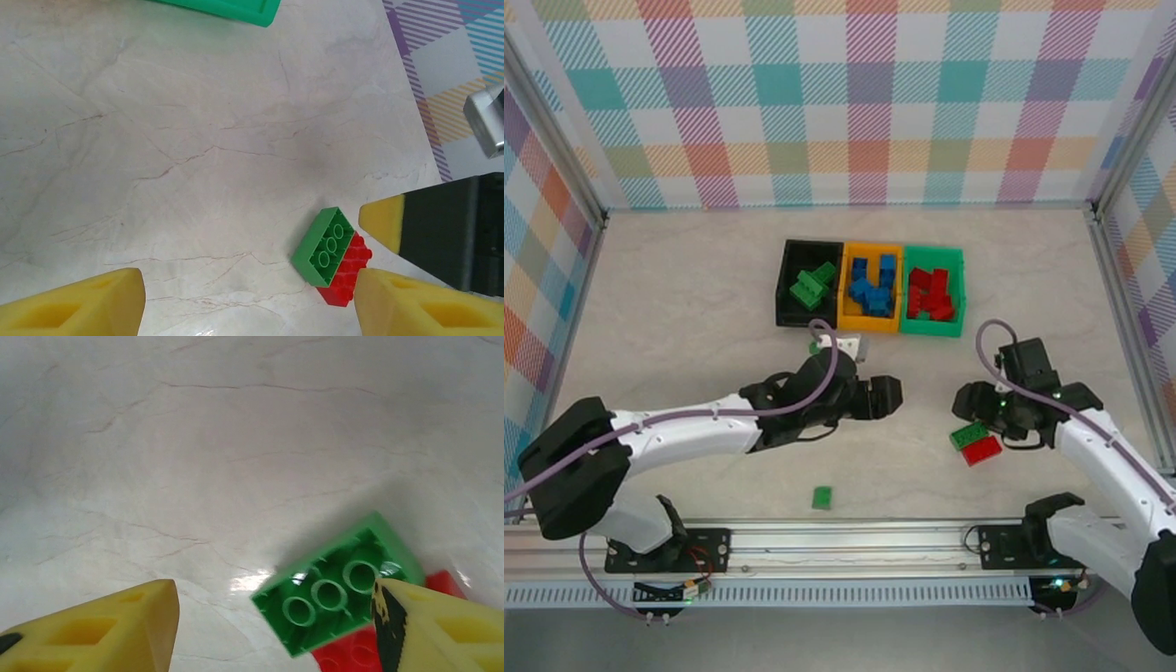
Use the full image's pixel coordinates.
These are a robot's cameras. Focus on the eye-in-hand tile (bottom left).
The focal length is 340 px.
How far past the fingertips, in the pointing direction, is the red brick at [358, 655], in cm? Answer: 1.8 cm
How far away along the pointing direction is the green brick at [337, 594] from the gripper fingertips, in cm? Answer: 3.1 cm
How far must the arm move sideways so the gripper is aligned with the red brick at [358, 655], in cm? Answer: right by 3.4 cm
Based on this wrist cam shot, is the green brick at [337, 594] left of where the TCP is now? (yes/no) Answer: no
